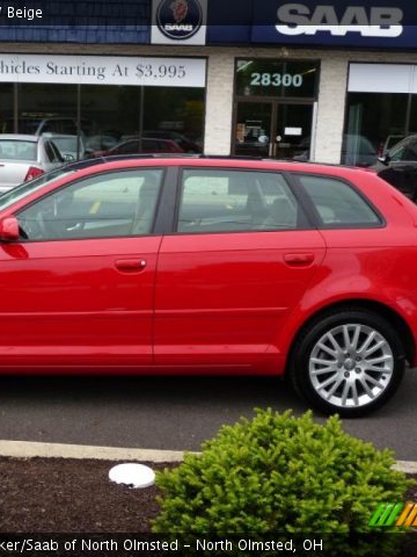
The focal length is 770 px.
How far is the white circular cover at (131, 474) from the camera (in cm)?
367.2
